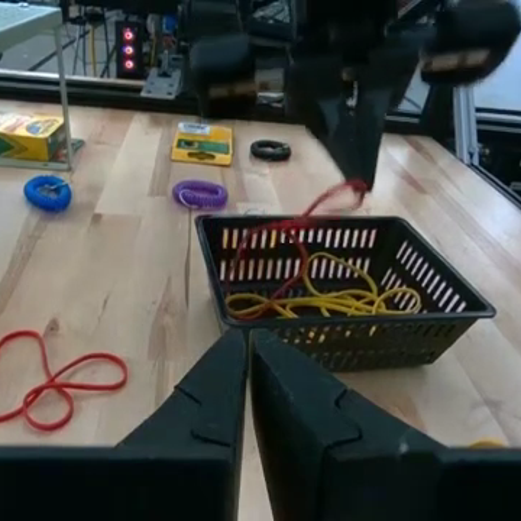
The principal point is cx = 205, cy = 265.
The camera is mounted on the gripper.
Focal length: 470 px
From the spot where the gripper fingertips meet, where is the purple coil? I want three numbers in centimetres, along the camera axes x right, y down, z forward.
(-1.9, -8.8, 35.3)
